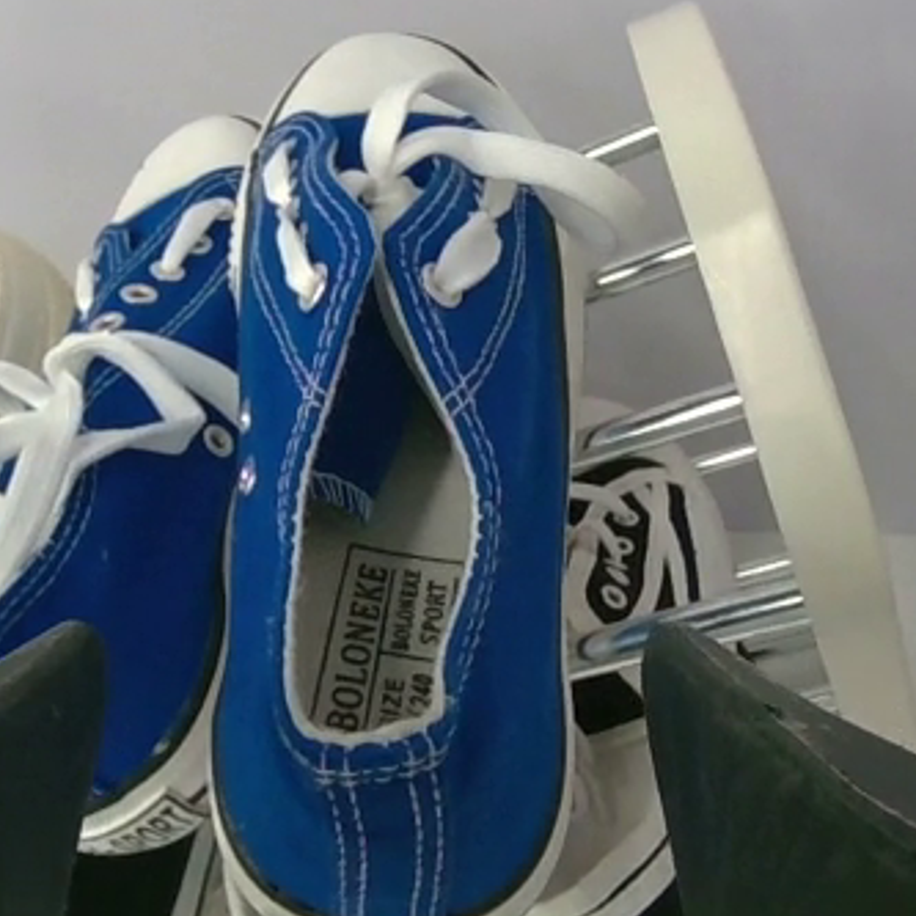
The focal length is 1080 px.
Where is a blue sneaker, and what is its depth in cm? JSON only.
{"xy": [391, 733], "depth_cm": 19.4}
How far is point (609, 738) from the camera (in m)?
0.329
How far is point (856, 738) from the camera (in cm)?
10.1
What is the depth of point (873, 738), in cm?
10.1
